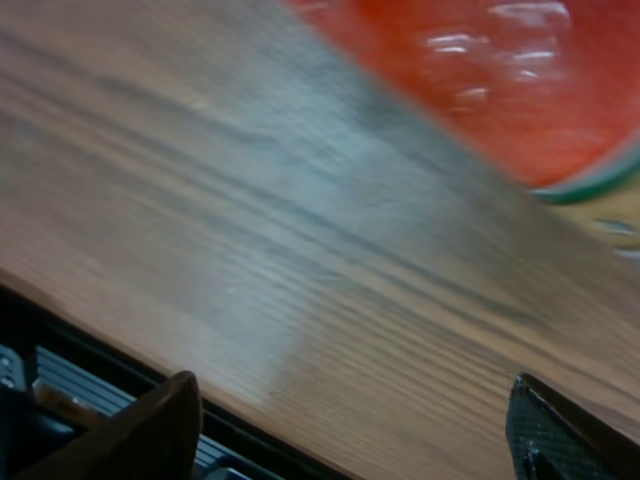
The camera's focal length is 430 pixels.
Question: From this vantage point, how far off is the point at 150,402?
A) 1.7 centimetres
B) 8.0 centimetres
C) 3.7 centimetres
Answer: B

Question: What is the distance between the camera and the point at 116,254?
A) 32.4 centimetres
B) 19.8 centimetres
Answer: B

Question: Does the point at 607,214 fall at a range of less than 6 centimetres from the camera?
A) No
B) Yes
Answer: A

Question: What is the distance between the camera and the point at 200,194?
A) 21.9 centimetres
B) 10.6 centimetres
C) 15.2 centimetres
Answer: C

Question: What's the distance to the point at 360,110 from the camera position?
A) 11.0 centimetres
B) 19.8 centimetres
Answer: A

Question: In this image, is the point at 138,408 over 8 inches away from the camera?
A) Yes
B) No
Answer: B

